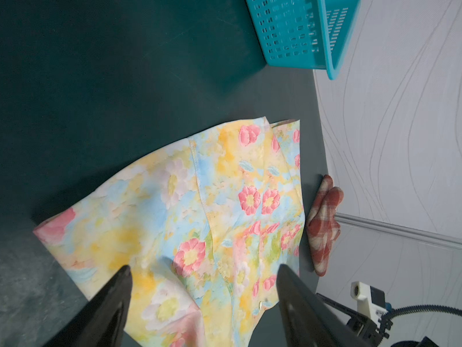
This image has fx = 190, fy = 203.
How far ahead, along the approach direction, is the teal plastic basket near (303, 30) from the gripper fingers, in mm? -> 247 millimetres
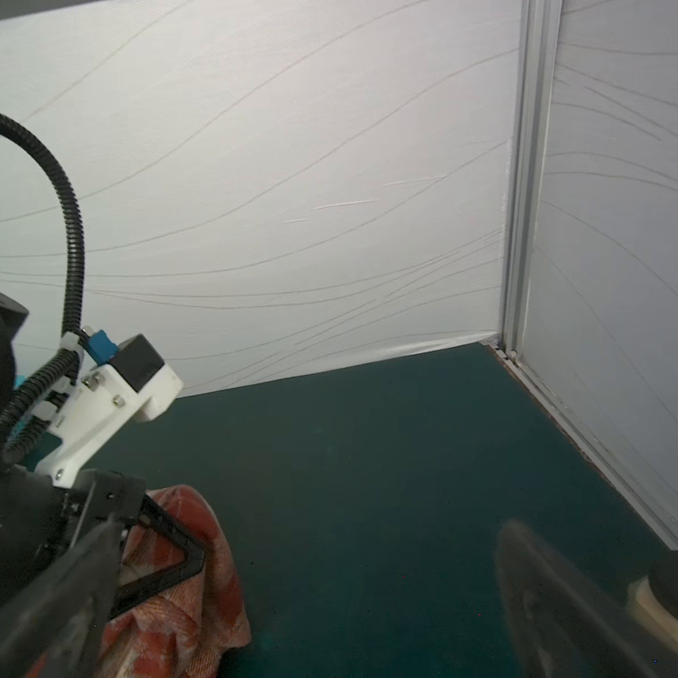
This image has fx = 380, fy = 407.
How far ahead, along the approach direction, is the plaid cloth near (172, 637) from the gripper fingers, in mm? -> 69 millimetres
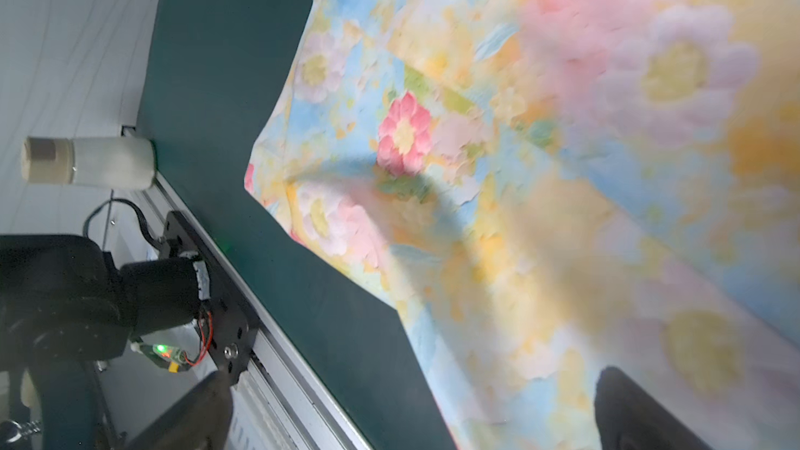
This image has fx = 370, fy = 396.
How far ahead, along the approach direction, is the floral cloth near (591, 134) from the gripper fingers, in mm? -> 88 millimetres
